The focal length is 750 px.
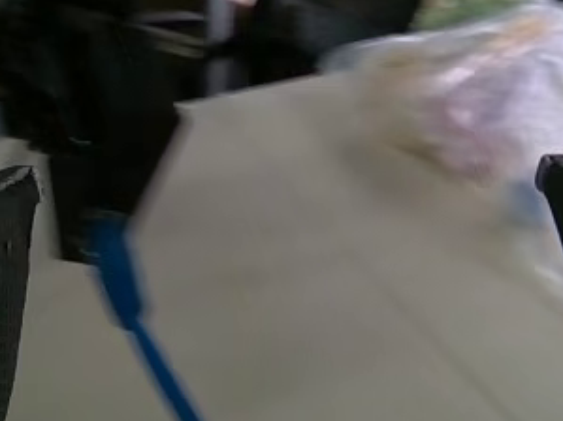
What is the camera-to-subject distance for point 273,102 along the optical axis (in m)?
0.739

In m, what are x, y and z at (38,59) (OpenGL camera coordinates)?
(-0.077, 0.048, -0.227)

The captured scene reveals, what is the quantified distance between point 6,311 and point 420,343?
38.7 cm

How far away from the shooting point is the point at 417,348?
0.446 m

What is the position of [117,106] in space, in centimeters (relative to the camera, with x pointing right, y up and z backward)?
(-4.6, 2.9, -20.2)

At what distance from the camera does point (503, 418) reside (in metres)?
0.396

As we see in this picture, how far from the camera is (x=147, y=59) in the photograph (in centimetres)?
21.9

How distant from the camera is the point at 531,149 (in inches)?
22.21

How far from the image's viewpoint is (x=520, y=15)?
2.226ft

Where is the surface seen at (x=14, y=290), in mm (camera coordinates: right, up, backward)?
(-32, -10, -88)

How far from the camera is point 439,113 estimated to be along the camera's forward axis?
1.953 feet

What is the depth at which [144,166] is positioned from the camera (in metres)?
0.209

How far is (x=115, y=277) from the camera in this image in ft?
0.627
